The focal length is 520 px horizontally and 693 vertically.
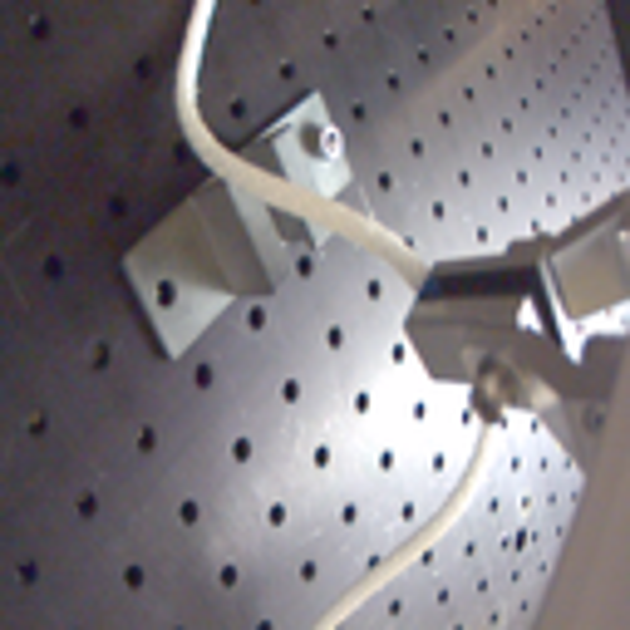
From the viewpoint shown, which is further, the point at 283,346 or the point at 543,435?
the point at 543,435

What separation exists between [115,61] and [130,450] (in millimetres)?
92

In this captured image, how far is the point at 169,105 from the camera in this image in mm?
157

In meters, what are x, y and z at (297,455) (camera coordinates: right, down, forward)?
(-0.008, 0.038, 0.190)

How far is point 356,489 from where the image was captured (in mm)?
208

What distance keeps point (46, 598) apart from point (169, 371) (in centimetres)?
6.8

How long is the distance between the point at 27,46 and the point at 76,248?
0.160 feet

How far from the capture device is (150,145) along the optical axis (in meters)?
0.154

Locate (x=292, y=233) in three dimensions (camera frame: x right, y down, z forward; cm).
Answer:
(-0.9, -2.1, 17.2)

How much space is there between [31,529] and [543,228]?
0.950 feet

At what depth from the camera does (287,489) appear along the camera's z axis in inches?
7.40

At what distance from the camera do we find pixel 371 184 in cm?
21.0

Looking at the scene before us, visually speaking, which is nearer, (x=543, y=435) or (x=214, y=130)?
(x=214, y=130)

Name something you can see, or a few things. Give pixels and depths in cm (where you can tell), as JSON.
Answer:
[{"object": "cable", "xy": [273, 184]}, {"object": "fixture", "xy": [243, 223], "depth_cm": 14.4}]

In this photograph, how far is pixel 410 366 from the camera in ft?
0.738

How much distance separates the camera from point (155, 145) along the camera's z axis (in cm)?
15.5

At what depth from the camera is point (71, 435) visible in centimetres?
14.1

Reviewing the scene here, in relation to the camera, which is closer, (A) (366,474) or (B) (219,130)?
(B) (219,130)
